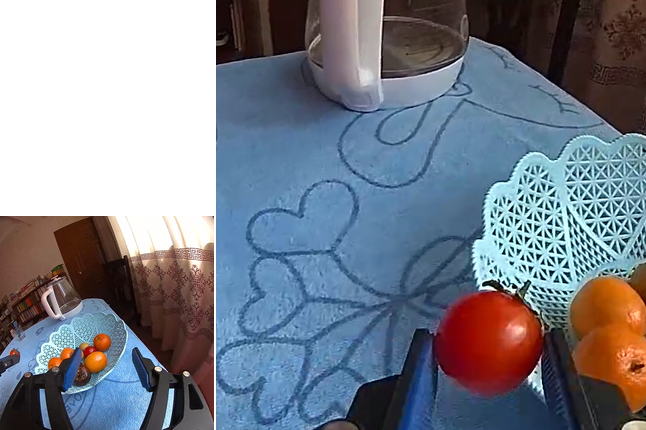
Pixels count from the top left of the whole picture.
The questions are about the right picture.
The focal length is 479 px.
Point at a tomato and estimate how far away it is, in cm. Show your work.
Position in the image: (488, 343)
Opposite edges: (445, 315), (534, 368)
Apparent size = sqrt((534 - 445)**2 + (368 - 315)**2) = 104 px
Real size ~ 2.6 cm
Depth = focal length * real size / apparent size = 479 * 2.6 / 104 = 12.0 cm
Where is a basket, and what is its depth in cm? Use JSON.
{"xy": [572, 206], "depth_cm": 28.6}
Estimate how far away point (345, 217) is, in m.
0.290
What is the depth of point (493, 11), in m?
1.234
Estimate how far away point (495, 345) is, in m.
0.111
